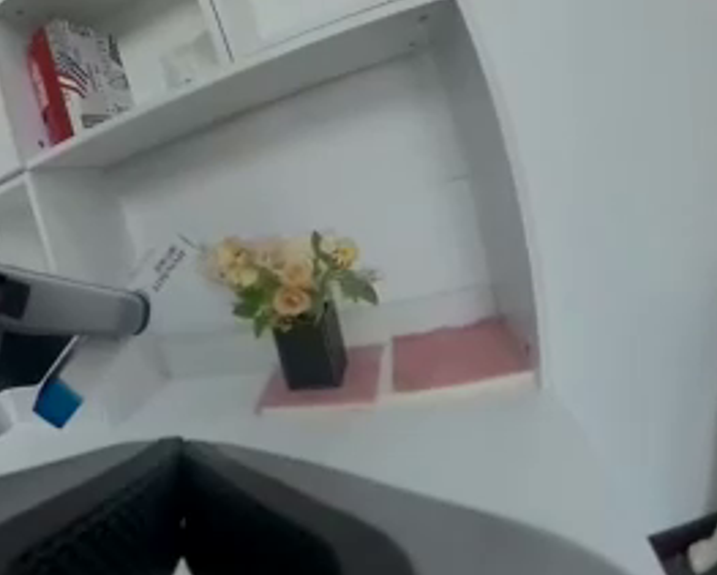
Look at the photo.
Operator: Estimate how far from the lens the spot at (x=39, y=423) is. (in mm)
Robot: approx. 678 mm
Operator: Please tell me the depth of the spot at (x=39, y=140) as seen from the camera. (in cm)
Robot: approx. 55.1 cm
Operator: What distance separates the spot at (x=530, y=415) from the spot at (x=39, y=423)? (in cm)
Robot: approx. 88.6 cm
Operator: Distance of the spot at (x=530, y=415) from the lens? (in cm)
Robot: approx. 53.5 cm
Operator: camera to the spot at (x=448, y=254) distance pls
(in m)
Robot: approx. 0.779 m
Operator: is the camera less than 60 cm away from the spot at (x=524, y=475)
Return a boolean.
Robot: true
